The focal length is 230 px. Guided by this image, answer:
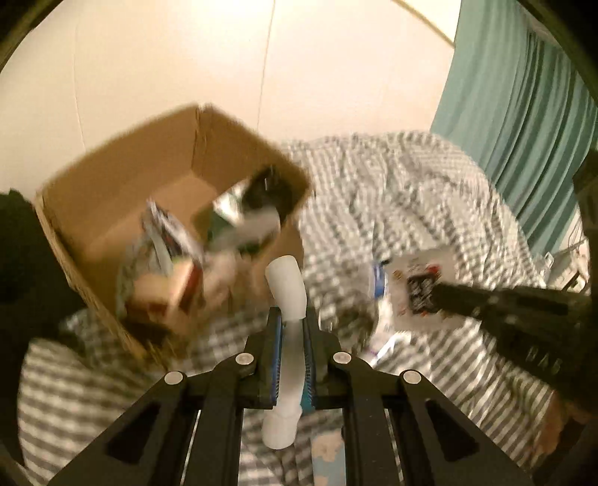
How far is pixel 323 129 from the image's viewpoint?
1.838 feet

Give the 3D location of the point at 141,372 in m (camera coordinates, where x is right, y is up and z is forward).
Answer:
(-0.159, -0.123, 0.181)

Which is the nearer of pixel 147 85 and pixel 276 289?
pixel 276 289

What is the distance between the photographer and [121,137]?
0.626ft

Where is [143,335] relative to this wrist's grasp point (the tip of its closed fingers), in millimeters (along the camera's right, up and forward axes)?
(-144, -43, 50)

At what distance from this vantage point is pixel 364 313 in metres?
0.304

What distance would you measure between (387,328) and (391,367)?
0.167 feet

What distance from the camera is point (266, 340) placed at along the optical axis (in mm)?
98

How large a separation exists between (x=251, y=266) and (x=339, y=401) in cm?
13.0

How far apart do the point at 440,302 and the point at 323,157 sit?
1.362 feet

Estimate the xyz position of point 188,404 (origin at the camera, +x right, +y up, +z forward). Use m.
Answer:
(-0.036, -0.051, 0.061)

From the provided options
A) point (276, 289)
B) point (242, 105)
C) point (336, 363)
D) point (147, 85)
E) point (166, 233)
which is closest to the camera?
point (336, 363)

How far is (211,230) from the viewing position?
0.285m

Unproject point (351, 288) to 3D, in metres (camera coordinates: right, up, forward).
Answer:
(0.088, -0.050, 0.338)

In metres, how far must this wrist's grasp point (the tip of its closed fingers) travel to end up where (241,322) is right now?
0.173

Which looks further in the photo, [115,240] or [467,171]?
[467,171]

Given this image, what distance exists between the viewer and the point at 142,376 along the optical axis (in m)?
0.177

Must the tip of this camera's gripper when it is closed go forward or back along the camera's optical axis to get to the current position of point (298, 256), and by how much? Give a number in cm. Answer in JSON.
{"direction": "forward", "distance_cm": 8.4}

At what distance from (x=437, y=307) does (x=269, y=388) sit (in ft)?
0.434

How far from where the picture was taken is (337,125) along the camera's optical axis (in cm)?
56.9

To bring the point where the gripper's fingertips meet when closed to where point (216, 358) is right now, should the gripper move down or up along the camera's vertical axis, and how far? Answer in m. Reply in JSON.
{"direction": "down", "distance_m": 0.087}

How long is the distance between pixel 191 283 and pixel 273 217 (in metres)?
0.105

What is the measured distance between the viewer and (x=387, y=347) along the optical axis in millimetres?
254

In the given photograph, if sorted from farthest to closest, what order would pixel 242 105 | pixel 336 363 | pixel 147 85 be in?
pixel 242 105 > pixel 147 85 > pixel 336 363

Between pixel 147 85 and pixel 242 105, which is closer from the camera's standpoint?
pixel 147 85

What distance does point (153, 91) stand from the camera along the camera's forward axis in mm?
294

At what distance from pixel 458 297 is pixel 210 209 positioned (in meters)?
0.358
